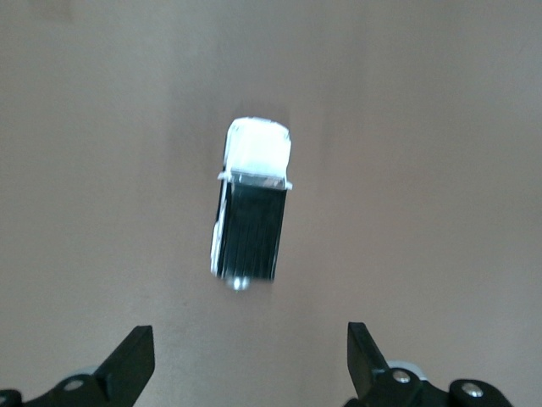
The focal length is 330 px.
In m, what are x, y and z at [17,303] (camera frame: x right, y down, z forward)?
(-0.199, 0.074, 0.253)

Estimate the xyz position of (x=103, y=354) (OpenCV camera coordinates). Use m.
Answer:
(-0.140, 0.121, 0.268)

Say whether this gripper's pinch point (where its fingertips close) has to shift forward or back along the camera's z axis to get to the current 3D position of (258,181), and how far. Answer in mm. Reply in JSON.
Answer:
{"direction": "forward", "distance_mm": 74}

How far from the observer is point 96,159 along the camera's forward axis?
25.4 centimetres

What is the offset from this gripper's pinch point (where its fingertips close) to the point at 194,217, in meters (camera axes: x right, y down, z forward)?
(-0.055, -0.054, 0.107)

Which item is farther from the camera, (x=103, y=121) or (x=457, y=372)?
(x=457, y=372)

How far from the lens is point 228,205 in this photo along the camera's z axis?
23.5cm

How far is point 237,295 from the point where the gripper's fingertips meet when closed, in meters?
0.123

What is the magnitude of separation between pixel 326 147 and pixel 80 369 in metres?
0.276

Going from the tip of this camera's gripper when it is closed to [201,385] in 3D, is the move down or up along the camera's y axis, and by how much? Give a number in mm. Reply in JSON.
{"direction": "down", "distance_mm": 94}

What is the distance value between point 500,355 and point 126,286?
37.8 centimetres

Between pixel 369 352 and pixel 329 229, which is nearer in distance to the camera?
pixel 369 352

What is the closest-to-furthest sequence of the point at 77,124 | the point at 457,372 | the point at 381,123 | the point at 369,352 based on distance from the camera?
the point at 369,352 → the point at 77,124 → the point at 381,123 → the point at 457,372

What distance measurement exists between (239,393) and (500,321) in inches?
10.79

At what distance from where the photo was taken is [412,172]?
0.996 ft

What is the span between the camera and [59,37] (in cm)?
24.1

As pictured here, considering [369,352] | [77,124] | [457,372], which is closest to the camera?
[369,352]

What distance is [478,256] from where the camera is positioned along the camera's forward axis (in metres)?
0.325

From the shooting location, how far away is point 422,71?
0.296m

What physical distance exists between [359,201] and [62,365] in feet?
0.931

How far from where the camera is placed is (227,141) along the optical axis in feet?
0.821

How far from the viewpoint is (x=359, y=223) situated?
0.299 m

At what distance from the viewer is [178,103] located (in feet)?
0.855

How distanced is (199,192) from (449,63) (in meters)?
0.256

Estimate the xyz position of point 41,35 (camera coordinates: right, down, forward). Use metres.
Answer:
(-0.171, -0.126, 0.239)

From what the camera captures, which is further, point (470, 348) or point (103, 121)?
point (470, 348)

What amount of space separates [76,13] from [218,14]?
105mm
